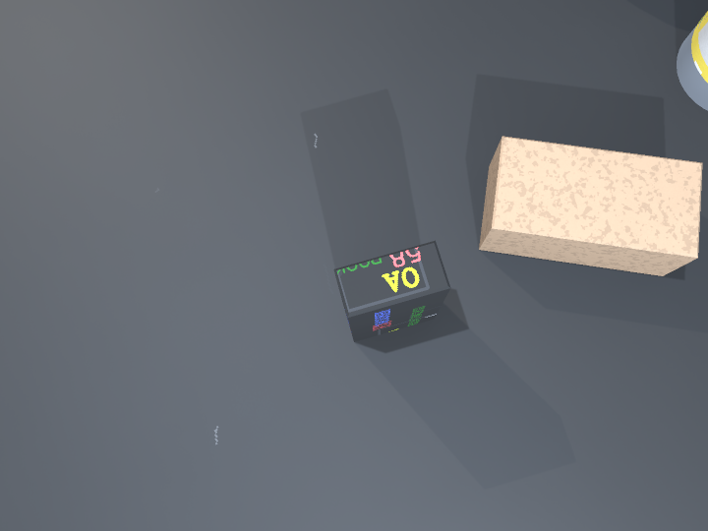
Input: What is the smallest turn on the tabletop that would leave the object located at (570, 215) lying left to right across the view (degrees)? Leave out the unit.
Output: 9
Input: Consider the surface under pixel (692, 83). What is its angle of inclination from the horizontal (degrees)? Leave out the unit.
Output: 90
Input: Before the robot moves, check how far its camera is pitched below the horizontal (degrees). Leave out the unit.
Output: 77
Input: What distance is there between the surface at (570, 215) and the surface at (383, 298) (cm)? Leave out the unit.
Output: 8.7
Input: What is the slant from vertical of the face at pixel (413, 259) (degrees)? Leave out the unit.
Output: 90
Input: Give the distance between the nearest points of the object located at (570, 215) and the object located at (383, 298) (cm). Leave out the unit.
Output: 2.8
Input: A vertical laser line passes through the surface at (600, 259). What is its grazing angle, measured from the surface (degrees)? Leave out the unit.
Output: 0
